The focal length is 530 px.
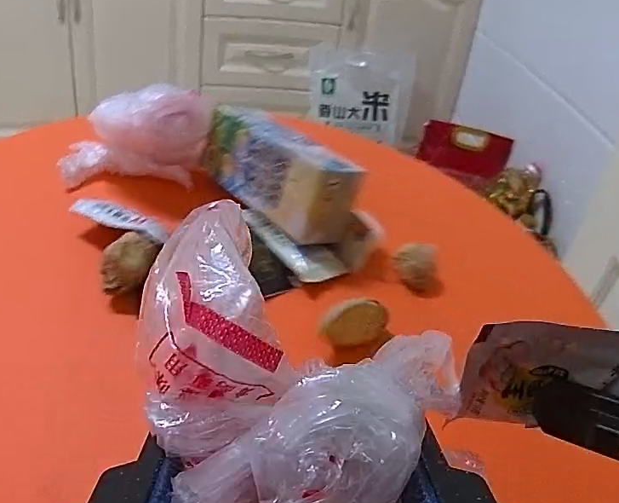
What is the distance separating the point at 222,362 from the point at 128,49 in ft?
5.455

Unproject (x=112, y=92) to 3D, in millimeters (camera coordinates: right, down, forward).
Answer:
(-632, -519, 1611)

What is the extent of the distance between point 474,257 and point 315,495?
0.897ft

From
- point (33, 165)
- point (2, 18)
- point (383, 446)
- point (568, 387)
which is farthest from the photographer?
point (2, 18)

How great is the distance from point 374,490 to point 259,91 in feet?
5.361

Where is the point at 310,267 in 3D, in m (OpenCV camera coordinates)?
(0.001, 0.009, 0.307)

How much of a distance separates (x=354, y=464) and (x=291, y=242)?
23.0cm

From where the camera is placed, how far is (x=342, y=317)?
0.263 metres

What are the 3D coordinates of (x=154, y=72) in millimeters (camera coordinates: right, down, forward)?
(-484, -568, 1584)

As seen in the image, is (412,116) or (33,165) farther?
(412,116)

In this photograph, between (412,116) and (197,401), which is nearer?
(197,401)

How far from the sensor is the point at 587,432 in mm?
133

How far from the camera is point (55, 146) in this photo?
1.362 feet

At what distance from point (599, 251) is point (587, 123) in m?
0.372

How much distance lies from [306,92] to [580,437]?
5.235 feet

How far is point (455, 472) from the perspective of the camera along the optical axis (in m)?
0.095

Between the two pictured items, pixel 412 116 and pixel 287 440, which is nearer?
pixel 287 440

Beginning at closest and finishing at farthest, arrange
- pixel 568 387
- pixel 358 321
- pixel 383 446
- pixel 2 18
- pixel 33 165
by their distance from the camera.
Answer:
pixel 383 446 → pixel 568 387 → pixel 358 321 → pixel 33 165 → pixel 2 18

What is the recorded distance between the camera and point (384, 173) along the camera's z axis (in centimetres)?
43.4

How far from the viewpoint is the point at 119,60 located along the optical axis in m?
1.556

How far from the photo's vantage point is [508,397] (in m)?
0.155

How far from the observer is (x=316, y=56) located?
1.561 m

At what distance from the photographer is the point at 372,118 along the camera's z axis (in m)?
1.626
